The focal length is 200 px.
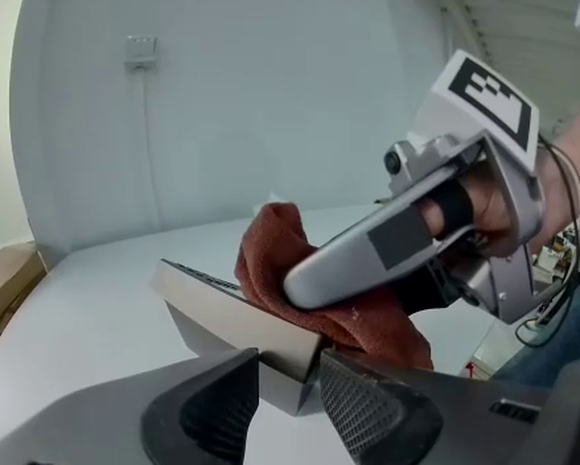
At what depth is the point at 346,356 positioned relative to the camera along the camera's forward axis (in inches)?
3.67

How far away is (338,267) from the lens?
8.9 cm

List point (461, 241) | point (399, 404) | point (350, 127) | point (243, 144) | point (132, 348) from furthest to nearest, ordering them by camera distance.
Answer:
point (350, 127), point (243, 144), point (132, 348), point (461, 241), point (399, 404)

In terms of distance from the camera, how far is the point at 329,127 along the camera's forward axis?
72.4 cm

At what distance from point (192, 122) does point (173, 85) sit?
0.115 m

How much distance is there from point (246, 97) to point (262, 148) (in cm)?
16.5

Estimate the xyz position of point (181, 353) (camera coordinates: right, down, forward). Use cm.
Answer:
(-12.9, 14.1, 19.2)

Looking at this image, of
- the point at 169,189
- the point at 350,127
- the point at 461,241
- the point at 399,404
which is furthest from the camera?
the point at 350,127

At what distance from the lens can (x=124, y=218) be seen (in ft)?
1.529

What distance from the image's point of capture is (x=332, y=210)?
70.2 cm

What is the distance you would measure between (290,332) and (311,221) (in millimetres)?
497

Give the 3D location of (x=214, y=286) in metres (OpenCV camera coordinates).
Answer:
(-0.055, 0.038, 0.136)

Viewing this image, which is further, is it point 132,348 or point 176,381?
point 132,348

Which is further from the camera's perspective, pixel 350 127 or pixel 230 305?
pixel 350 127

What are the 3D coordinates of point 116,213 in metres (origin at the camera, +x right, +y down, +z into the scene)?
(-0.475, -0.064, 0.449)

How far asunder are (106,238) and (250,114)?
1.820 ft

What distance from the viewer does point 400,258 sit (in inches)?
3.16

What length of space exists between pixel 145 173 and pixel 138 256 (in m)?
0.235

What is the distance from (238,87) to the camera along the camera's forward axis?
0.519m

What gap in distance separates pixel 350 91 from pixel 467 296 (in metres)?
0.893

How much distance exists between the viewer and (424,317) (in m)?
0.233

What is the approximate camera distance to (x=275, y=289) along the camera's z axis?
101 millimetres

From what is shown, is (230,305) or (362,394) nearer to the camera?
(362,394)
